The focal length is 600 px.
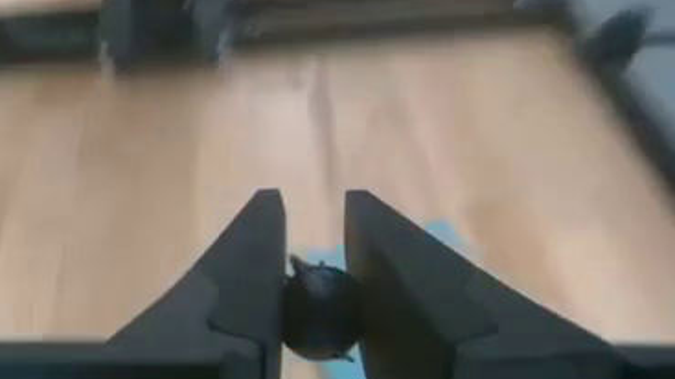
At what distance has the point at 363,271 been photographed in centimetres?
8.6

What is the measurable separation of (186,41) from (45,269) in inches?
9.22

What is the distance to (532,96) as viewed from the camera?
51.6 centimetres

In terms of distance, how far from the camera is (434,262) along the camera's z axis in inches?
3.24

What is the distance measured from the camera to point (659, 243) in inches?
17.01

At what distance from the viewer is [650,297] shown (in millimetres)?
406

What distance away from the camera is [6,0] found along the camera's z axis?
56.5 centimetres

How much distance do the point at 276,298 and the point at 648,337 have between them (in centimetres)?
36.2

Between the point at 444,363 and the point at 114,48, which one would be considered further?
the point at 114,48

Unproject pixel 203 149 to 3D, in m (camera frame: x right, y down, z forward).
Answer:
(-0.106, -0.031, 0.462)

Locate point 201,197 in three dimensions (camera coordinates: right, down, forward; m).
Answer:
(-0.101, 0.006, 0.434)

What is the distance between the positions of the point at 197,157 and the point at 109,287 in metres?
0.124

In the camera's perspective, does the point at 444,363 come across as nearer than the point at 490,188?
Yes

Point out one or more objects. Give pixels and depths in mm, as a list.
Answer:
- dark berry [317, 310]: 91 mm

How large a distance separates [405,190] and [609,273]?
13.7 cm

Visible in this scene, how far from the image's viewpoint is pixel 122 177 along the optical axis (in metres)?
0.440

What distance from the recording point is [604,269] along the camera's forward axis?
0.416m

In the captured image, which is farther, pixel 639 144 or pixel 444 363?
pixel 639 144
